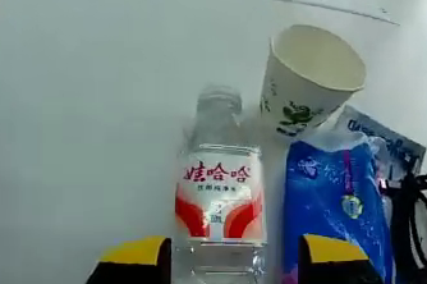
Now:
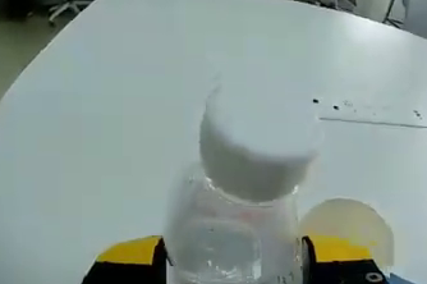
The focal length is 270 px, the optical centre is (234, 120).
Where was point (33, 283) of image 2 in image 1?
[20, 154]
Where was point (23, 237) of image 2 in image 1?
[10, 115]
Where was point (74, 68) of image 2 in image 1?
out of view
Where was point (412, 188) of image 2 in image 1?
[379, 65]
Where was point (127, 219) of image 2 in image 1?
[111, 77]
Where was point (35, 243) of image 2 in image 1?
[22, 117]
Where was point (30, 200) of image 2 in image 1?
[17, 82]
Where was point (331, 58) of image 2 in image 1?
out of view
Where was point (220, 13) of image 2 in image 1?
out of view
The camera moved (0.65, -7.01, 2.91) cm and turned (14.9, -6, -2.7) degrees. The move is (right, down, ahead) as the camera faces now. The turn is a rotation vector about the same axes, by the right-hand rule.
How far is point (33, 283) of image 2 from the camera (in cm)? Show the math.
In image 1: (20, 154)
Lens distortion: too large to triangulate
Depth: about 14.6 cm
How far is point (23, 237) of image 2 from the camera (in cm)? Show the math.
In image 1: (10, 115)
Lens distortion: too large to triangulate
Depth: about 17.2 cm
